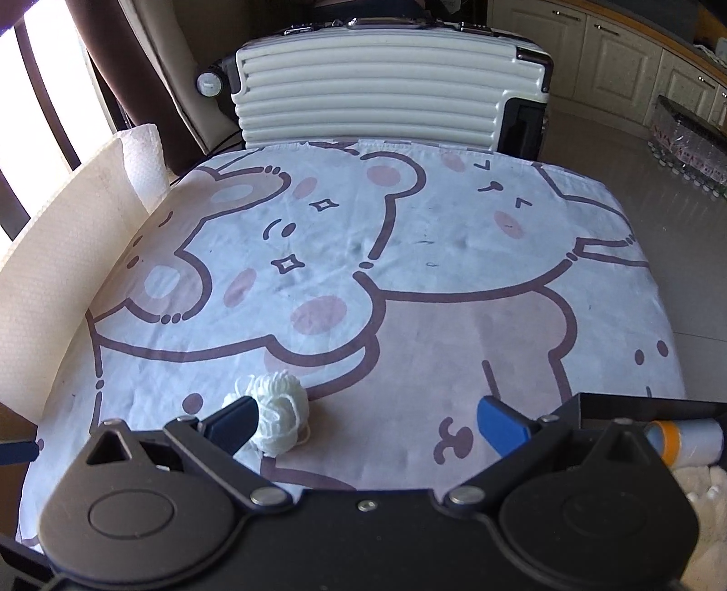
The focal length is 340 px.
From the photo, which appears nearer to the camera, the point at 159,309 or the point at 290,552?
the point at 290,552

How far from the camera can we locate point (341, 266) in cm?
33.4

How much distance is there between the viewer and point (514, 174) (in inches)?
16.23

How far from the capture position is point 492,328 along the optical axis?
11.15 inches

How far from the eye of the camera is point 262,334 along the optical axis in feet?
0.967

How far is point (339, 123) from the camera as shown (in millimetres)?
459

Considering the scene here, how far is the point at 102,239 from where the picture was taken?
1.191 ft

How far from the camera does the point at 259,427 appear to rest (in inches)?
7.92

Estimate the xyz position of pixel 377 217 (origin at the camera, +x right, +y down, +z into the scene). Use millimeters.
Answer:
(8, -110, 374)

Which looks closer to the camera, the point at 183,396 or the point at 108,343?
the point at 183,396

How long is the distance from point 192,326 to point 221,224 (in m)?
0.156

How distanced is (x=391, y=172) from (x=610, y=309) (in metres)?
0.319

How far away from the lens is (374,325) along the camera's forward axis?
292 mm

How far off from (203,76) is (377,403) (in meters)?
0.537

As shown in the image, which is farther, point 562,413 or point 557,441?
point 562,413

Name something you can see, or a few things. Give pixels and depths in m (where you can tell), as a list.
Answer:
- paper towel roll [144, 168]: 0.408 m
- cream foam sheet [58, 272]
- black box [637, 404]: 0.175 m
- ribbed white suitcase [385, 100]: 0.416 m

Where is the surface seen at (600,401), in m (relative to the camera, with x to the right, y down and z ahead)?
(0.149, 0.056, 0.178)

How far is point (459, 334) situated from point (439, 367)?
0.116 feet
